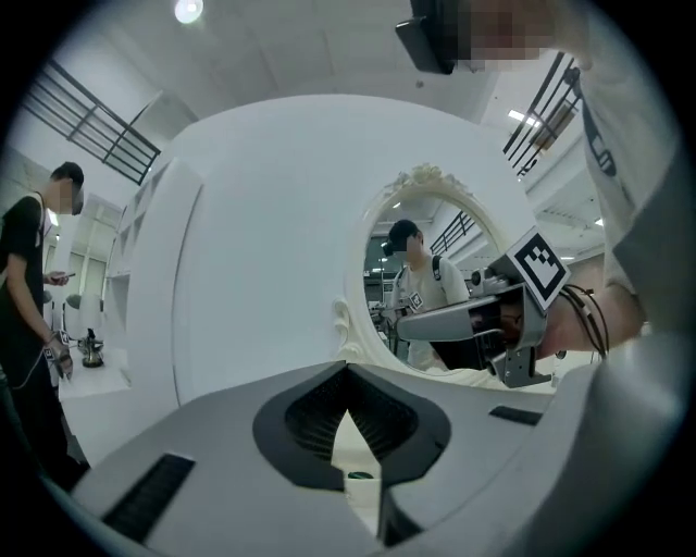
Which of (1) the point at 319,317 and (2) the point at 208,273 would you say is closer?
(1) the point at 319,317

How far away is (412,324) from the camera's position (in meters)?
0.154

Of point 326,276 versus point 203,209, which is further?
point 203,209

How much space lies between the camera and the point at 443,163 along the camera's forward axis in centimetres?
50.9

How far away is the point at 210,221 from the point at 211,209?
7.9 centimetres

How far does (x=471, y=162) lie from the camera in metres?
0.494

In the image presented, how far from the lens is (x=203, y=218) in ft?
2.213

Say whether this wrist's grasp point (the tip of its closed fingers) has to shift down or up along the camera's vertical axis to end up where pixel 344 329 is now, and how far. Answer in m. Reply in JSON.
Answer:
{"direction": "down", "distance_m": 0.085}

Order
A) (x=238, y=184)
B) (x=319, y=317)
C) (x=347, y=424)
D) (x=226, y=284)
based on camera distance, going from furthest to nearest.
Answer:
(x=238, y=184), (x=226, y=284), (x=319, y=317), (x=347, y=424)

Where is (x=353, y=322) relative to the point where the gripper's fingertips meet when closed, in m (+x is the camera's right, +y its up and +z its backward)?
(0.009, -0.065, -0.314)

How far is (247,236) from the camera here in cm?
59.3

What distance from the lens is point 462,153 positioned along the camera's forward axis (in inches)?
20.00

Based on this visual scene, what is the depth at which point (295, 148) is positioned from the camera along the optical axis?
0.660 meters

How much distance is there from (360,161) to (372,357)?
2.250 feet

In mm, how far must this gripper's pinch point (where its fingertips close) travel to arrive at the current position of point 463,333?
98

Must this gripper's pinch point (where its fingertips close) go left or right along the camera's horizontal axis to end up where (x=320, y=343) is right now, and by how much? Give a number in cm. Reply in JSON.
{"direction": "left", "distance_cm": 8.8}

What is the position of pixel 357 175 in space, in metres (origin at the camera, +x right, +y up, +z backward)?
(0.037, 0.382, -0.556)

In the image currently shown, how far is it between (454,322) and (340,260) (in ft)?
1.305

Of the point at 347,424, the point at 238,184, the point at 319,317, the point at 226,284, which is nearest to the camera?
the point at 347,424

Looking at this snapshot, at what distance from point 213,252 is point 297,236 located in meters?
0.430

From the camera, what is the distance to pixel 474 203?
1.426 ft

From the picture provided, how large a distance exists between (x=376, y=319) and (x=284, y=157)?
2.709 feet

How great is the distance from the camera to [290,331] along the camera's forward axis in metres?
0.486

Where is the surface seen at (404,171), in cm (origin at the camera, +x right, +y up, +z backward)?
(18.7, 35.3, -47.4)

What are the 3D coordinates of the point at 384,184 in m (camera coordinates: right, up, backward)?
(0.130, 0.328, -0.524)

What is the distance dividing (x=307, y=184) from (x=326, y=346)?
0.596 metres

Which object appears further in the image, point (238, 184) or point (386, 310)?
point (238, 184)
